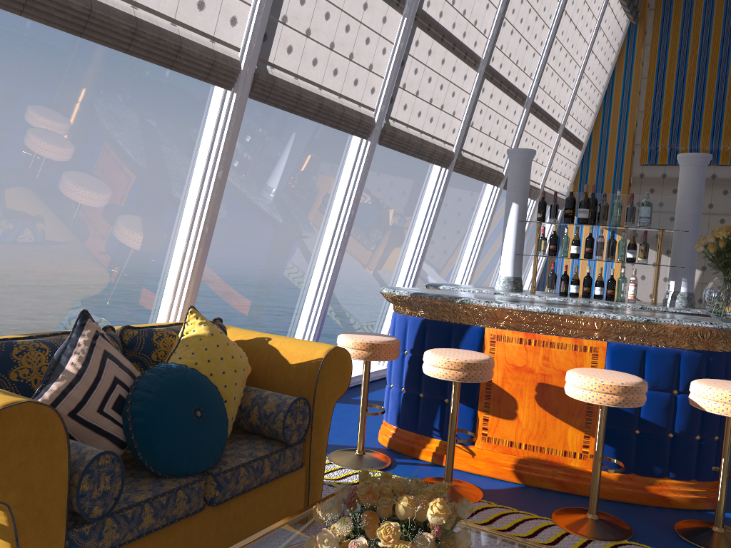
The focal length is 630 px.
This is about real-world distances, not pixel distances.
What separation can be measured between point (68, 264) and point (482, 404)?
68.1ft

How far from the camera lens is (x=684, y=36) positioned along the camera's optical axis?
30.0ft

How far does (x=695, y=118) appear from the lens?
9.09 metres

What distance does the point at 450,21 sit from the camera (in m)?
5.35

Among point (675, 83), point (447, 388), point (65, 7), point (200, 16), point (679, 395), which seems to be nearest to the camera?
point (65, 7)

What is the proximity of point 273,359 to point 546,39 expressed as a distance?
577 centimetres

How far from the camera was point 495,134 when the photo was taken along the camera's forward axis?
6932mm

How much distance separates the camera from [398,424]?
165 inches

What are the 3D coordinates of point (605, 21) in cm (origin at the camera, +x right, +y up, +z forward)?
(310, 357, 870)

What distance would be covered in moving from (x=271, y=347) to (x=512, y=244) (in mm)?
2565

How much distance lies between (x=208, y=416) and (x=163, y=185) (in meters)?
21.9

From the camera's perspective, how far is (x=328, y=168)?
2607 cm

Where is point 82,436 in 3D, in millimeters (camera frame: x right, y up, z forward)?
(-1021, -536, 2179)

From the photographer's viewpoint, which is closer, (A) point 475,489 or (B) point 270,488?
(B) point 270,488

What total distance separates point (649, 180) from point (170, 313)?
796 cm

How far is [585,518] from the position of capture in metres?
3.22

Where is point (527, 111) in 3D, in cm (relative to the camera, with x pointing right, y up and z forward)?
(174, 198, 741)

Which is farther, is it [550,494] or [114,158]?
[114,158]

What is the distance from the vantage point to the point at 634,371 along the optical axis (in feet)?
11.7

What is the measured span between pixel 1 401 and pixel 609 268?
4224mm

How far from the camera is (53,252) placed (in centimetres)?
2106

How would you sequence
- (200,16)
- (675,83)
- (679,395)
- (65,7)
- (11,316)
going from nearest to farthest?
(65,7)
(200,16)
(679,395)
(675,83)
(11,316)

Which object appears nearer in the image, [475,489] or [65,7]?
[65,7]
